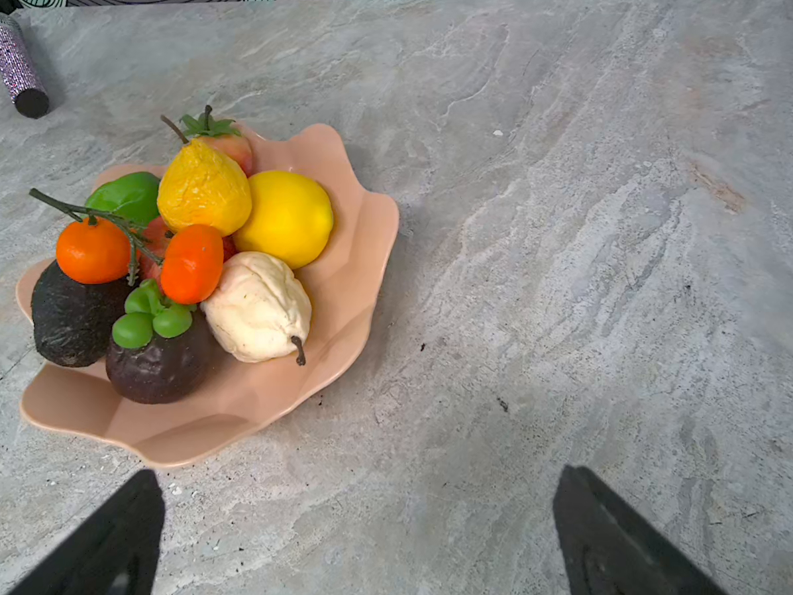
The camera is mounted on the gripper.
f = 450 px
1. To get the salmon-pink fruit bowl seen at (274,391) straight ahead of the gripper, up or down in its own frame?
down
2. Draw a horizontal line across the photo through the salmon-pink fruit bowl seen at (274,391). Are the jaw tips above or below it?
below
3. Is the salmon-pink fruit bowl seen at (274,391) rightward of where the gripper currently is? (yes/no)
no
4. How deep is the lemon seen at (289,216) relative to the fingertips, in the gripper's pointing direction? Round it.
~21 cm
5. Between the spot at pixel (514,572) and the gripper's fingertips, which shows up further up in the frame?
the gripper's fingertips
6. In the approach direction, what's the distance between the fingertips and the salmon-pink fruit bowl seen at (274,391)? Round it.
~13 cm
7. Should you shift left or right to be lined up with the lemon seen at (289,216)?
left
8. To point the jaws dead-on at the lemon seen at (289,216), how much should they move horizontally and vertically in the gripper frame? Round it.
left 4 cm and down 4 cm
